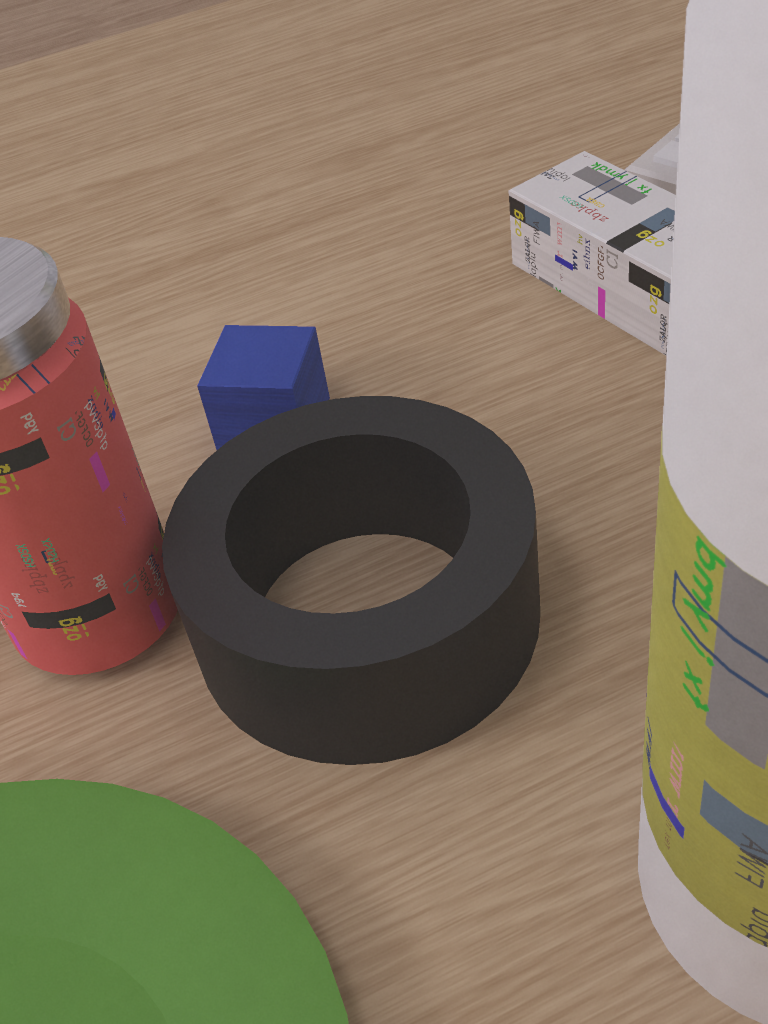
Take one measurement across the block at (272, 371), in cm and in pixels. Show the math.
True size ≈ 5.0 cm
Opposite edges: (200, 393), (321, 357)
Size in the image = sqrt((321 - 200)^2 + (393 - 357)^2) = 126 px
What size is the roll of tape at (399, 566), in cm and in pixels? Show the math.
True size ≈ 10.9 cm
Opposite edges: (188, 637), (535, 521)
Size in the image = sqrt((535 - 188)^2 + (637 - 521)^2) = 366 px
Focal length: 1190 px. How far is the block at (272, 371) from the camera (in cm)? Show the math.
Depth = focal length * true size / size in the image = 1190 * 5.0 / 126 = 47.2 cm
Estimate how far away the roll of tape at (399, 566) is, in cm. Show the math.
Depth = focal length * true size / size in the image = 1190 * 10.9 / 366 = 35.4 cm
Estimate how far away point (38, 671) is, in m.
0.40
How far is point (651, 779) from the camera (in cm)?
27.6
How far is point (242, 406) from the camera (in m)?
0.44
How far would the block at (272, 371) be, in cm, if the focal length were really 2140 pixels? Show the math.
Depth = focal length * true size / size in the image = 2140 * 5.0 / 126 = 84.9 cm
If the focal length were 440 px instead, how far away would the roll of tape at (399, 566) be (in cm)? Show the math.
Depth = focal length * true size / size in the image = 440 * 10.9 / 366 = 13.1 cm
